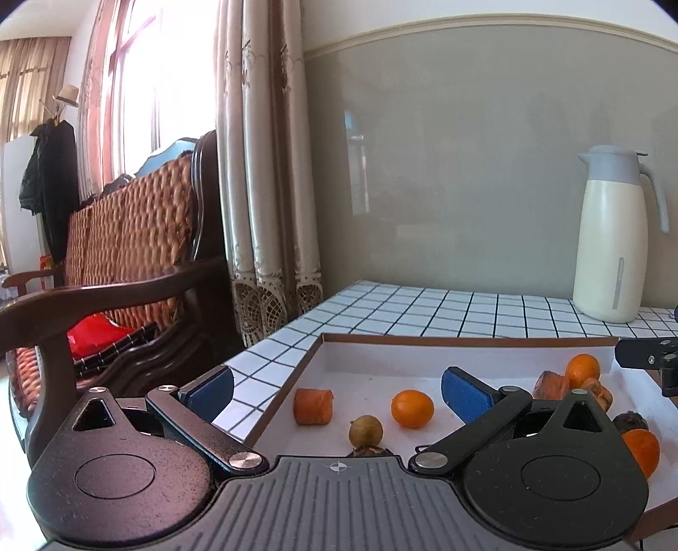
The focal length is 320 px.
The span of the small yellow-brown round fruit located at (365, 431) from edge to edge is 2.4 cm.
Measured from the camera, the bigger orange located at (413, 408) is 22.8 cm away.
